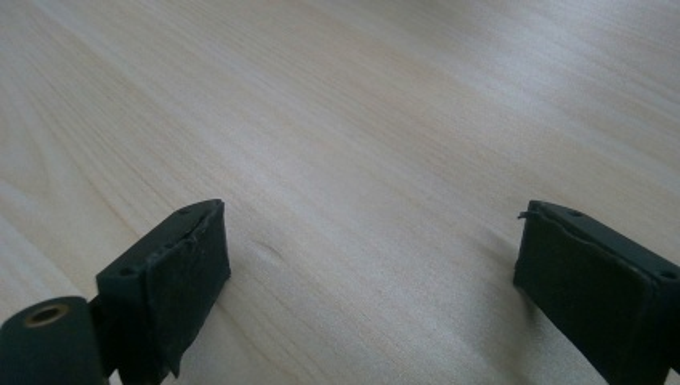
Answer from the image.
Estimate the distance between the camera and the spot at pixel (53,262).
0.104 m

How far is the spot at pixel (348,220) from me, looking through this camera?
0.110 m

which one closer to camera, the spot at pixel (174,231) or the spot at pixel (350,190)?
The spot at pixel (174,231)

